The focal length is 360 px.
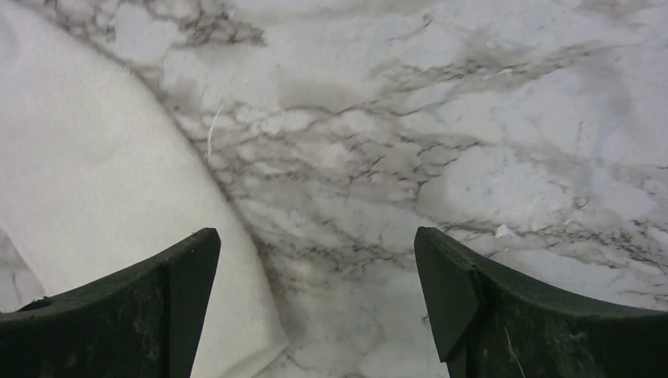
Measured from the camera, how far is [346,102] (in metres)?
0.227

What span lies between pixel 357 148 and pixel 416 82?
5.3 centimetres

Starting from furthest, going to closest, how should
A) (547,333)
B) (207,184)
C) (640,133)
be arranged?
(207,184) → (640,133) → (547,333)

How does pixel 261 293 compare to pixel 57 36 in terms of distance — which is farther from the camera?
pixel 57 36

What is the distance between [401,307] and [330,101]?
0.134 m

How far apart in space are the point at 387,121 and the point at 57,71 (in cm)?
25.8

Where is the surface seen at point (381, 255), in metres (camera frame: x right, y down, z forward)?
(0.029, 0.040, 0.218)

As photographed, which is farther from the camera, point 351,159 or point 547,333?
point 351,159

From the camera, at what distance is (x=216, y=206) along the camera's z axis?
0.779 feet

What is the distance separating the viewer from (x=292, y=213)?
231mm

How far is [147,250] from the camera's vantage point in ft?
0.828

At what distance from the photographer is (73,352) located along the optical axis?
65 mm

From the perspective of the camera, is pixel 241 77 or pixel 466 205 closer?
pixel 466 205

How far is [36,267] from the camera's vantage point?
273 mm

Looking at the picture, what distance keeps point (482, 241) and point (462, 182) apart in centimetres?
3.5

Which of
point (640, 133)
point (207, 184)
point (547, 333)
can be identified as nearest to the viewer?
point (547, 333)

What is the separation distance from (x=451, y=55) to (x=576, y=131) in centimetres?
8.2

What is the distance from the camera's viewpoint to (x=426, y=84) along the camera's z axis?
0.710 ft

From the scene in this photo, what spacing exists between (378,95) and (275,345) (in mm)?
168

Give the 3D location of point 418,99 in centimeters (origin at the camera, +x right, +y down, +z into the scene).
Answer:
(5.1, -5.4, 21.7)

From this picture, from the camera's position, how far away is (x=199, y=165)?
0.244m

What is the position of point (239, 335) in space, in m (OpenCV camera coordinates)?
(-0.059, 0.092, 0.224)

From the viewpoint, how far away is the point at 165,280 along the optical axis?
100mm
